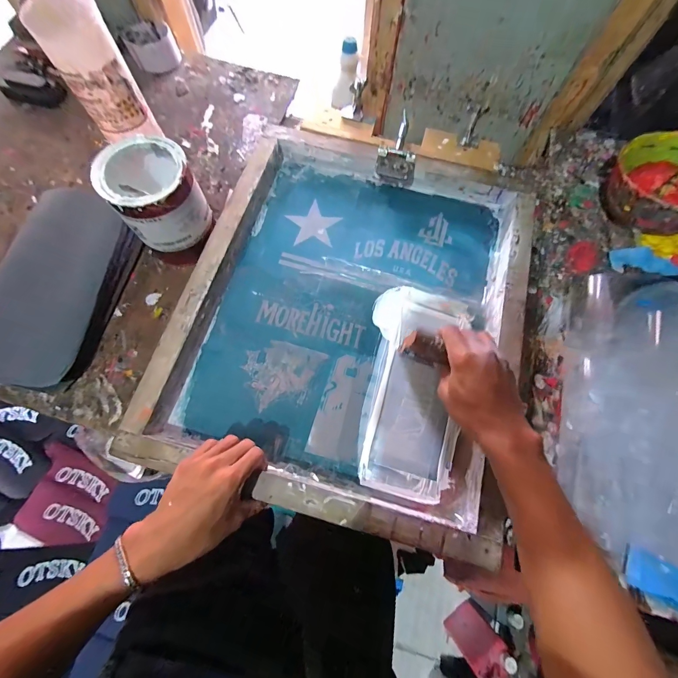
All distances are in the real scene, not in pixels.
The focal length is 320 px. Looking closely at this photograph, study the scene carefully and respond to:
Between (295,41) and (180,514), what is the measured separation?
2.38 metres

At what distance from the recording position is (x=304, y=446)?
0.42 meters

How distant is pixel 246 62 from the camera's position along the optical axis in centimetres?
158.2

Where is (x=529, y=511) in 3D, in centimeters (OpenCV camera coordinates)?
(16.6, 15.0, 27.9)

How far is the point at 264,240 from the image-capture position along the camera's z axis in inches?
20.34

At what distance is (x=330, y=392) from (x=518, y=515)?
246 mm

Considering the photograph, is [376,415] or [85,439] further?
[85,439]

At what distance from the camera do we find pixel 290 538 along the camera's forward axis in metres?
0.48

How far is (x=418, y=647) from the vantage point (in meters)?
0.84

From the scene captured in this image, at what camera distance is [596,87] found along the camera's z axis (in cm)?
55.9

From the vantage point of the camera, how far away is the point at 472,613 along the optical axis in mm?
826

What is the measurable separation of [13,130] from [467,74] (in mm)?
830

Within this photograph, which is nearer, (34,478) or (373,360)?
(373,360)

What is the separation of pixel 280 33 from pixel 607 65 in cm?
187.7

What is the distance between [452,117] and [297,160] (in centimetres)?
33.0

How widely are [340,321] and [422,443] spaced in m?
0.20

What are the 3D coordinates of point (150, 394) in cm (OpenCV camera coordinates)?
(-23.3, 6.9, 39.5)

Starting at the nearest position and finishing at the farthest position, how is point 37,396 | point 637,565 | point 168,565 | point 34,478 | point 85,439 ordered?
1. point 168,565
2. point 637,565
3. point 37,396
4. point 85,439
5. point 34,478

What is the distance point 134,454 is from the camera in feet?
1.23

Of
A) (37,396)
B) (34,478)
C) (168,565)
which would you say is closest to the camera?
(168,565)

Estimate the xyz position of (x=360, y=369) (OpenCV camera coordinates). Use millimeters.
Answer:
(31, 44, 454)

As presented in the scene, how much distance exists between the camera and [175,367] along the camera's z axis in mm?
410

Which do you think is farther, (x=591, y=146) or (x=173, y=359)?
(x=591, y=146)
